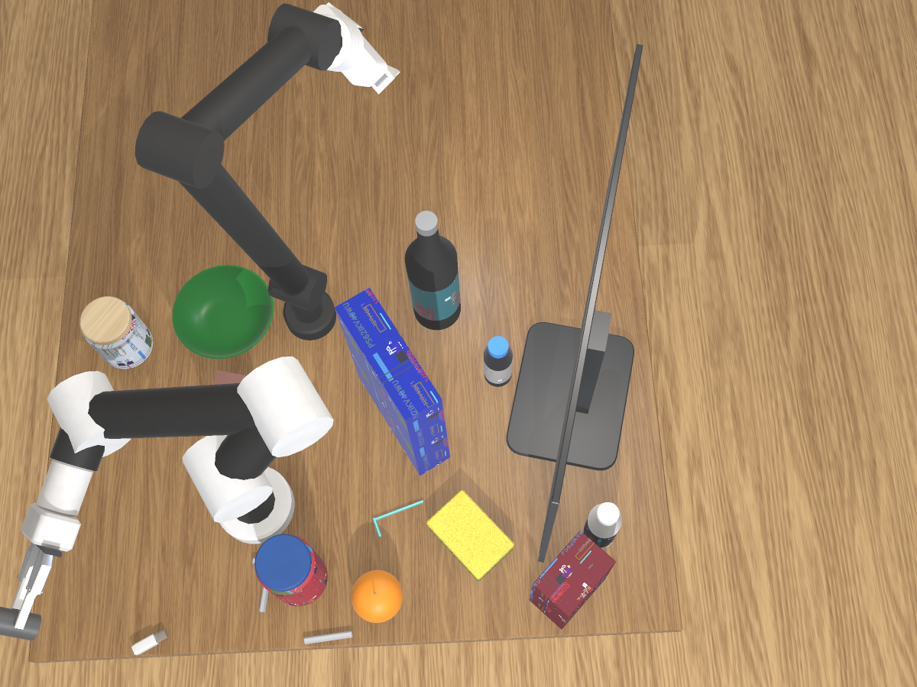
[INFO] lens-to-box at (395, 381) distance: 1.37 metres.
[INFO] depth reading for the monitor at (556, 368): 1.66 metres.
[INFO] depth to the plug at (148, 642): 1.53 metres.
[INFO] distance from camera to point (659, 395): 2.59 metres.
